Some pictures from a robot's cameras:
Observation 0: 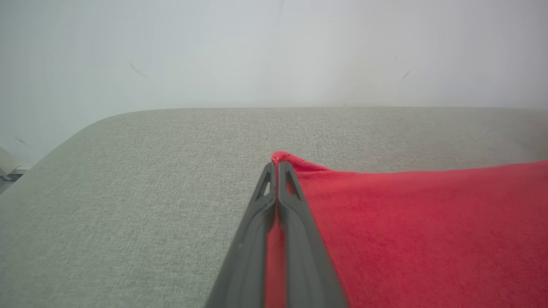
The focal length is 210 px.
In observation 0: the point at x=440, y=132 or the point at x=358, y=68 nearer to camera The point at x=440, y=132.
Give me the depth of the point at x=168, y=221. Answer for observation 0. 6.4 in.
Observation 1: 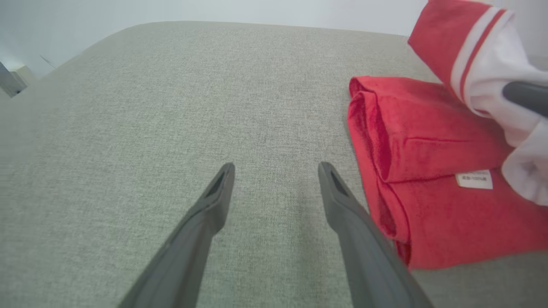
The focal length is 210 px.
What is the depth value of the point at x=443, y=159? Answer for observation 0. 8.7 in.
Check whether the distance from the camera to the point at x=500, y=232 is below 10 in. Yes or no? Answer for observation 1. Yes.
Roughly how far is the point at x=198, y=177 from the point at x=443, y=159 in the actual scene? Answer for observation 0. 10.2 in.
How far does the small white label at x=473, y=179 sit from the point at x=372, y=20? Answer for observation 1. 22.0 in.
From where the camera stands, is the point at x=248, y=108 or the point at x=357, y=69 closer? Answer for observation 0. The point at x=248, y=108.
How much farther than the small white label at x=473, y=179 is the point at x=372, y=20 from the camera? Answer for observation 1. 15.2 in.
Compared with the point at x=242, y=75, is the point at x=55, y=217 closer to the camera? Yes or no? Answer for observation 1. Yes.
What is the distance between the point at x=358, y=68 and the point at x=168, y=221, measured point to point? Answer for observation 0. 18.0 in.
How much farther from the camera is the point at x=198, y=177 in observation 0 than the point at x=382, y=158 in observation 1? 2.0 in.
